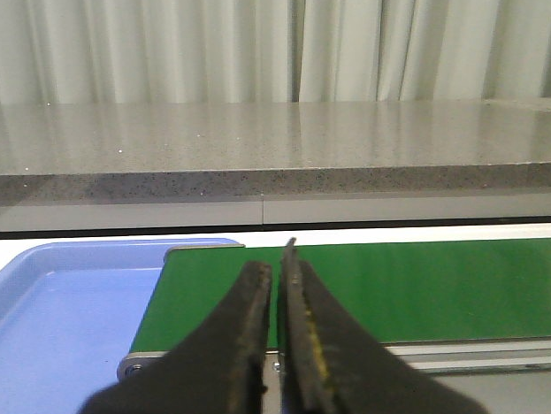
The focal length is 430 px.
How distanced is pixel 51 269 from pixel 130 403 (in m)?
0.53

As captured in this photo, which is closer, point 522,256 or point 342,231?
point 522,256

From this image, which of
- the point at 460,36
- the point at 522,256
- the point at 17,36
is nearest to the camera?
the point at 522,256

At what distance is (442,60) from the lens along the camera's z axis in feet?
3.96

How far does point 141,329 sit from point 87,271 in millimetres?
237

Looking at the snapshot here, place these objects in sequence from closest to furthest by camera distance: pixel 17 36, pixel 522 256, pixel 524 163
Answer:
pixel 522 256
pixel 524 163
pixel 17 36

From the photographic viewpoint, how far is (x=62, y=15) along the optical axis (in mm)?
1080

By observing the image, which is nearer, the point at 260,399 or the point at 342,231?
the point at 260,399

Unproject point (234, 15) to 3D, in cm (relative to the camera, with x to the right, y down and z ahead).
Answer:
(-10.4, -49.0, 109.6)

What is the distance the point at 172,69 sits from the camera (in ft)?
3.83

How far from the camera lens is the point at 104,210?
2.018ft

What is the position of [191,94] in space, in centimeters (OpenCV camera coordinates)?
(-23.1, -31.1, 118.6)

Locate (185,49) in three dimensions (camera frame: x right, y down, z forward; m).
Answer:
(-0.238, -0.415, 1.137)

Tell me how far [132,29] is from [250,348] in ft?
3.98

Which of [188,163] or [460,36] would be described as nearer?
[188,163]

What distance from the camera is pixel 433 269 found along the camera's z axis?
397 mm

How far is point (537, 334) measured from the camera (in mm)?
312

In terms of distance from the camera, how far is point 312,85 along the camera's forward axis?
119.5 centimetres

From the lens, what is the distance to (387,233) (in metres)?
0.62

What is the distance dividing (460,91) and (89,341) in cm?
115.1

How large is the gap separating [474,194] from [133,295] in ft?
1.57

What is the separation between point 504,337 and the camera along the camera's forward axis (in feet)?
1.02

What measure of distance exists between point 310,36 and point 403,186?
0.68 m
